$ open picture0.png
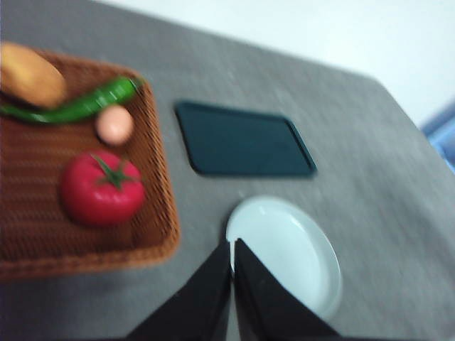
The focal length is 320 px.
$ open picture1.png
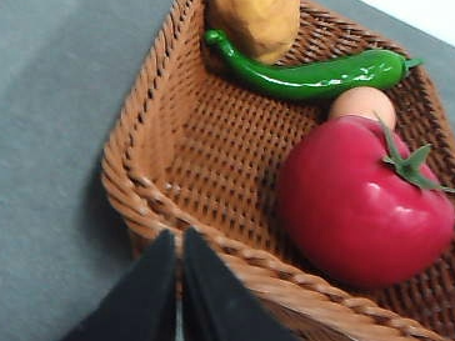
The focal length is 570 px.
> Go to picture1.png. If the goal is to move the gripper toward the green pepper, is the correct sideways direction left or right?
right
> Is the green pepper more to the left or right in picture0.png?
left
